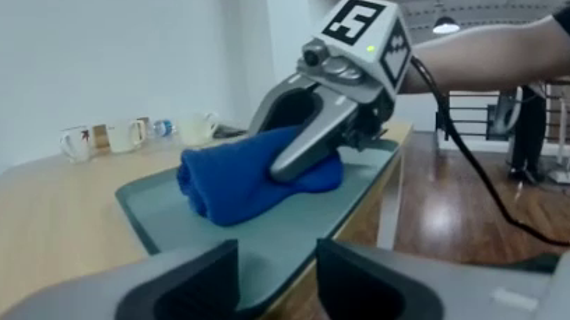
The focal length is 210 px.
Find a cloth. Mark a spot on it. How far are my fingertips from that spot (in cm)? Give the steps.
Where the fingertips would meet: pixel (280, 234), depth ≈ 11.0 cm
Cloth: pixel (227, 185), depth ≈ 15.4 cm
Ahead = object depth - fingertip depth = 15.4 - 11.0 = 4.4 cm
Right of the fingertips ≈ -3.7 cm
Down from the fingertips ≈ -1.8 cm
Distance = √(ahead² + right² + down²) = √(4.4² + (-3.7)² + (-1.8)²) = 6.0 cm
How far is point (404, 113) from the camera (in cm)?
348.1
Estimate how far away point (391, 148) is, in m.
0.301
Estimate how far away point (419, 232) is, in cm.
105.0
